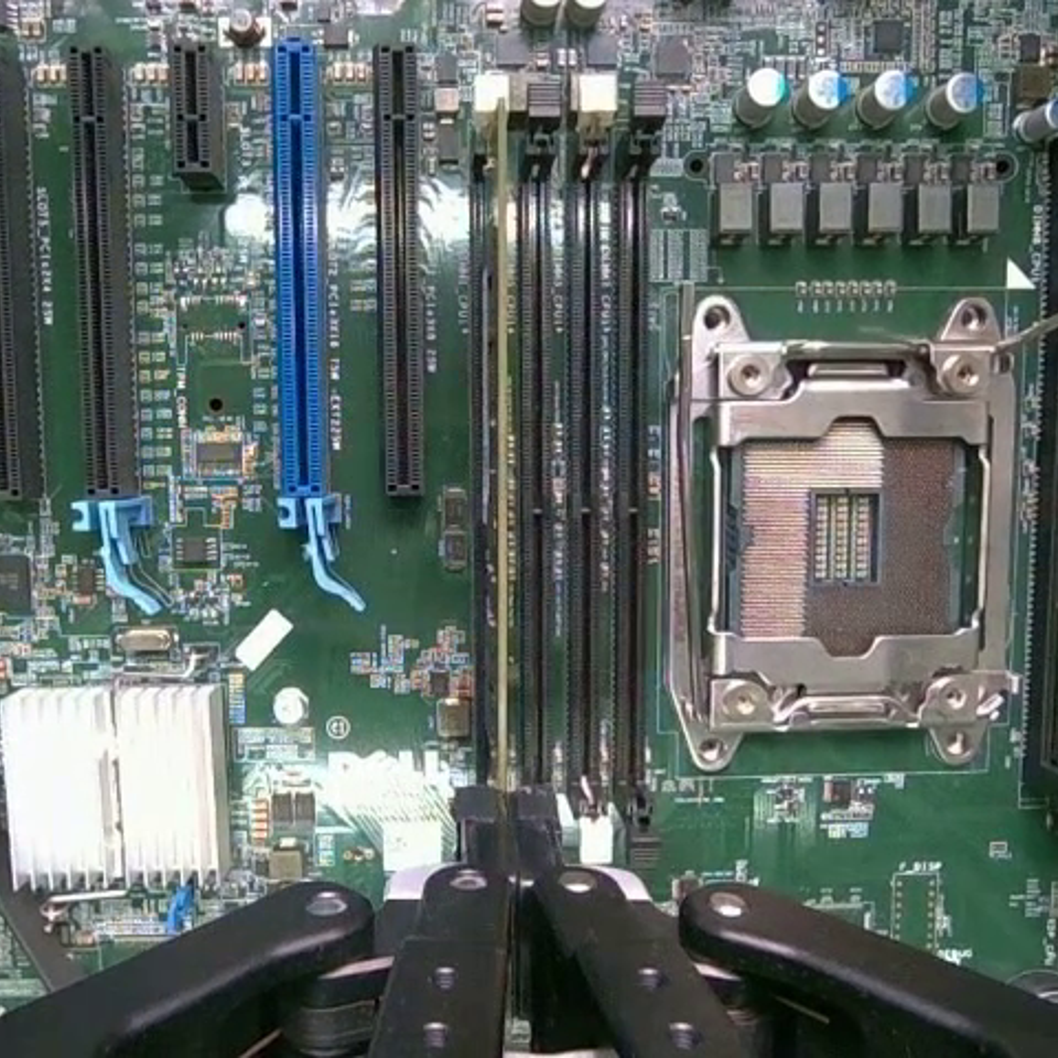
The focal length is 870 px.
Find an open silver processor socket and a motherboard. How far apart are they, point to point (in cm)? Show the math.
Open silver processor socket: at (847, 538), depth ≈ 18.9 cm
Motherboard: at (239, 441), depth ≈ 18.7 cm
Difference across the image ≈ 13.4 cm
Depth difference = 18.9 - 18.7 = 0.2 cm
Straight-line distance = sqrt(difference across the image^2 + depth difference^2) = sqrt(13.4^2 + 0.2^2) = 13.4 cm
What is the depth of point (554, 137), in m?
0.17
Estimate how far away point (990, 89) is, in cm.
18.5
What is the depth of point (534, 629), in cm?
18.9
